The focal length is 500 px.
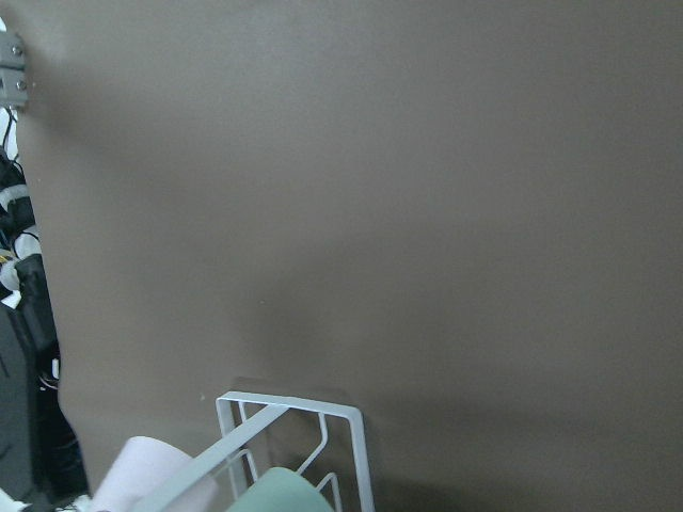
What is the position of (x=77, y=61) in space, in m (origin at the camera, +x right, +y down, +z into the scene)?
(-0.243, -0.181, 0.453)

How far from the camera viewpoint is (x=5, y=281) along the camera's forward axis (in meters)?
0.617

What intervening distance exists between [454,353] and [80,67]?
16.27 inches

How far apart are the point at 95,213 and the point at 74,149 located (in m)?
0.065

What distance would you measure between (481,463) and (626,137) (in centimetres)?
21.7

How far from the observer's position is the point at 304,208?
0.359 m

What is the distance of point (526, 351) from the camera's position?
298 mm

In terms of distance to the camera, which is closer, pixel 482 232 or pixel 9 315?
pixel 482 232

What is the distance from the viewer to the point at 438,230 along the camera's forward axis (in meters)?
0.312

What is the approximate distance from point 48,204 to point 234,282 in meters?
0.254

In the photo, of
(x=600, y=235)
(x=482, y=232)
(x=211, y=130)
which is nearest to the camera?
(x=600, y=235)

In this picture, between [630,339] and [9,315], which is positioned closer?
[630,339]

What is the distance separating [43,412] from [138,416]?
0.160m

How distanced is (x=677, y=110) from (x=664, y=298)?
94mm

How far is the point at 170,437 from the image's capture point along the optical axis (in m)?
0.486

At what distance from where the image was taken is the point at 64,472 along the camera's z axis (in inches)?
23.36

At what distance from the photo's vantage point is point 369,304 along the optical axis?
0.348 m

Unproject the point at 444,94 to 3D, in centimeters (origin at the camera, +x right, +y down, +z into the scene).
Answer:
(6.1, -9.8, 29.4)

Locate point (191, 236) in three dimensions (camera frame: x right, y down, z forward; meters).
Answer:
(-0.128, -0.019, 0.422)

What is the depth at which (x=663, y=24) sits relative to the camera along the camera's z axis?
0.778 ft

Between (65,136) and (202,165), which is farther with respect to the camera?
(65,136)

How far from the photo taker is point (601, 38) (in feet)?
0.823

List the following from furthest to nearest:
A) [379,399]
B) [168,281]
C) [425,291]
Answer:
1. [168,281]
2. [379,399]
3. [425,291]
